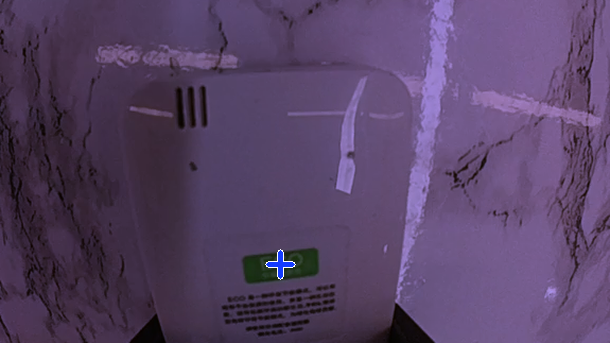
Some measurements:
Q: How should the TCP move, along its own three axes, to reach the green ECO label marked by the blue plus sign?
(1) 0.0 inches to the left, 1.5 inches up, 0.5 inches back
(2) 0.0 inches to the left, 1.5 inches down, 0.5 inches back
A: (1)
